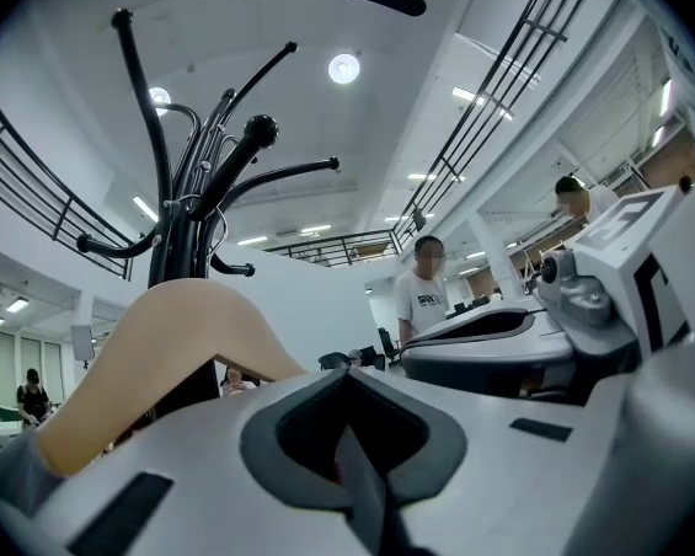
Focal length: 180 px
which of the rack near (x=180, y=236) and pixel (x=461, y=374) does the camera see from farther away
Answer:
the rack near (x=180, y=236)
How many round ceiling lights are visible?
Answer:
Two round ceiling lights are visible.
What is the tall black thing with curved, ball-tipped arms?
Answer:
It is a coat rack.
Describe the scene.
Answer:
This is a wide-angle view of a large, bright indoor space with white walls, an upper level with railings, and several people in the background. A black stand with curved arms rises on the left behind a smooth beige curved object. Grey and white robotic equipment fills the foreground and the right side.
